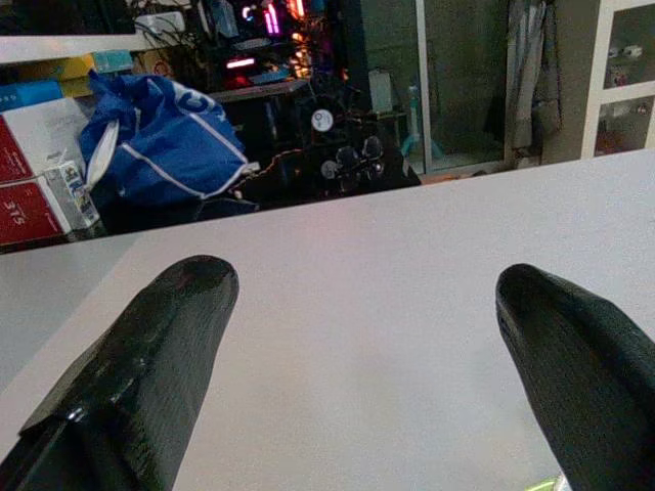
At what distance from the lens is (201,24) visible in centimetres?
110.7

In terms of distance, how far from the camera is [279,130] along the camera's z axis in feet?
3.27

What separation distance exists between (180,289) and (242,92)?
38.97 inches

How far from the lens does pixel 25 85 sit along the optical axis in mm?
689

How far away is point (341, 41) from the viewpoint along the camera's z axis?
1092mm

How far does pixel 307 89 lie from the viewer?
0.96 metres

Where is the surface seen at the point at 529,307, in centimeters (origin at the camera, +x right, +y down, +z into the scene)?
(4.1, 1.3, 8.6)

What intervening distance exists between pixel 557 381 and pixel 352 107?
3.570ft

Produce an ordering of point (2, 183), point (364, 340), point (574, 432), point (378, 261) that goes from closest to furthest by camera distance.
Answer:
point (574, 432) < point (364, 340) < point (378, 261) < point (2, 183)

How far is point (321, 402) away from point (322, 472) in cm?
5.2

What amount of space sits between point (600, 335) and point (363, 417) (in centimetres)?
23.2

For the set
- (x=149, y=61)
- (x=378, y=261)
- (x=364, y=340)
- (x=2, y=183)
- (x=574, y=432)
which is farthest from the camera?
(x=149, y=61)

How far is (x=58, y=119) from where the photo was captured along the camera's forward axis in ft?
2.46

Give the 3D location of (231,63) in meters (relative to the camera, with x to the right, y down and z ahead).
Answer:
(-0.270, -0.494, 1.123)

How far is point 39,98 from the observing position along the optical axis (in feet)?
2.34

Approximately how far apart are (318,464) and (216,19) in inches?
46.05

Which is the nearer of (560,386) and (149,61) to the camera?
(560,386)

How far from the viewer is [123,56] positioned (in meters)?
0.84

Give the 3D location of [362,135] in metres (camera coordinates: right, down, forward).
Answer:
(0.074, -0.259, 0.976)

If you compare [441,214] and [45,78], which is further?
[45,78]

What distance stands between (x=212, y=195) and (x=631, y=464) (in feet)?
2.54

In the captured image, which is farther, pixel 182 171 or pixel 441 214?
pixel 182 171

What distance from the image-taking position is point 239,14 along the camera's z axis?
110.8 centimetres
